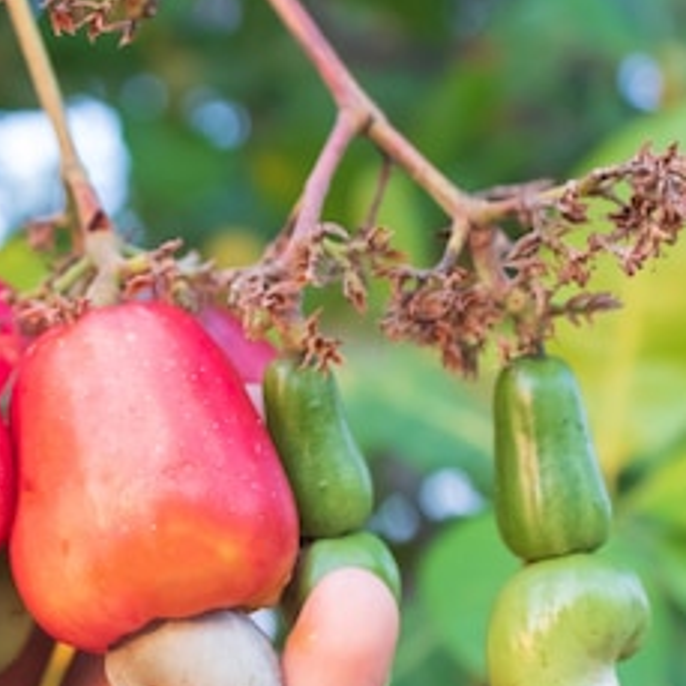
The true width of the red cashew apple at column 142, row 477 is 4.8 centimeters.
From the lens, the red cashew apple at column 142, row 477 is about 59.7 centimeters away.
A string stretched from the red cashew apple at column 142, row 477 to the cashew nut at column 564, row 654 would measure 8.8 centimeters.
